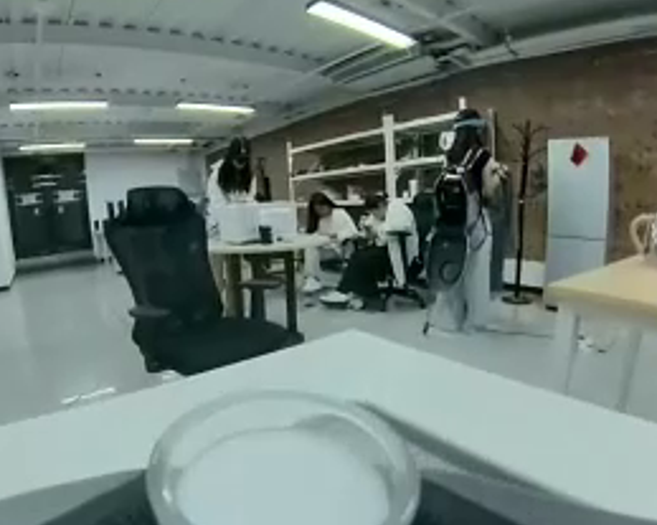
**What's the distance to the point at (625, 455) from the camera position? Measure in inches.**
8.8 in

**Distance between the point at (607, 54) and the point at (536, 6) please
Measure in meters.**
0.695 m

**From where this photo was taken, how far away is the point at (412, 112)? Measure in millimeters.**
4083 mm

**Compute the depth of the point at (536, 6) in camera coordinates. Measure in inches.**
106.8 in

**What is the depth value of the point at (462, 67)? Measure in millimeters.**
3405 mm

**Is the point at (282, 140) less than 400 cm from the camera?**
no

